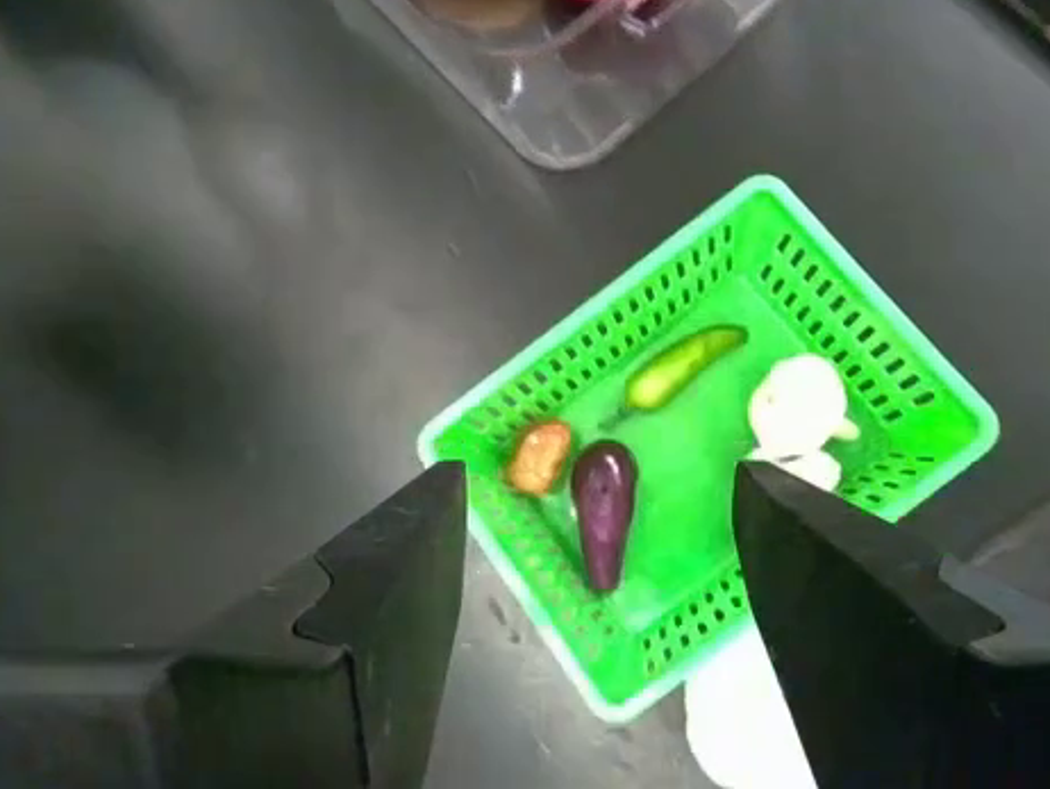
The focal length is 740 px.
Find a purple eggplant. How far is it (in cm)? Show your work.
Position in the image: (601, 510)
Opposite edges: (603, 442), (603, 592)
Apparent span = 592 - 442 = 150 px
Actual span ≈ 5.6 cm
Depth = focal length × actual span / apparent span = 740 × 5.6 / 150 = 27.6 cm
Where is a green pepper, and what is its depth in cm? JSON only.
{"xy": [685, 369], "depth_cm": 28.2}
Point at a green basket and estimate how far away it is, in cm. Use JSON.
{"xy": [853, 314], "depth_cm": 25.2}
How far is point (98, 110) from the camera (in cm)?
37.5
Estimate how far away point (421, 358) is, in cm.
32.0
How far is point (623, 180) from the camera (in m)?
0.319
